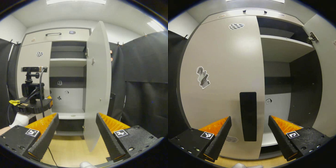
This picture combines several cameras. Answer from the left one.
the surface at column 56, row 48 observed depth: 40.3 centimeters
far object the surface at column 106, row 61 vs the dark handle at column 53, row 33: the dark handle at column 53, row 33
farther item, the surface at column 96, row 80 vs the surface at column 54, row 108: the surface at column 54, row 108
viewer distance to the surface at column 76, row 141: 42.9 centimeters
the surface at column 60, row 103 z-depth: 53.8 centimeters
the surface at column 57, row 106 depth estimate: 53.7 centimeters
